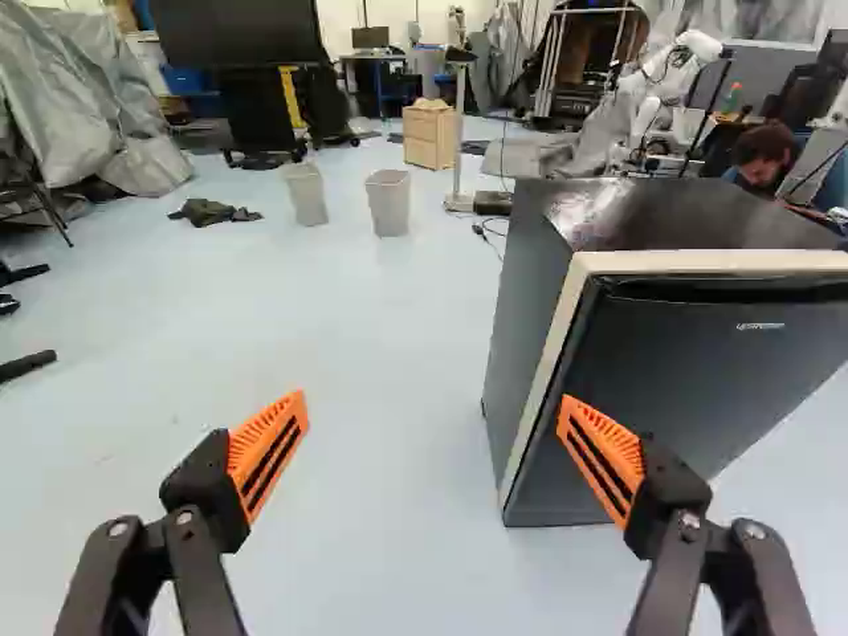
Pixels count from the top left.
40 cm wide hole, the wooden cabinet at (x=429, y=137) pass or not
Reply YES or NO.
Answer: NO
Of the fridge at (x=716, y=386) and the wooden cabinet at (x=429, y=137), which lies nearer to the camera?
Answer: fridge
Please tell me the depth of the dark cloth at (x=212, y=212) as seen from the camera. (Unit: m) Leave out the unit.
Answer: 2.367
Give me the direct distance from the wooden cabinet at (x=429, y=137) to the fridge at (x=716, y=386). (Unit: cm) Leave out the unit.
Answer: 347.8
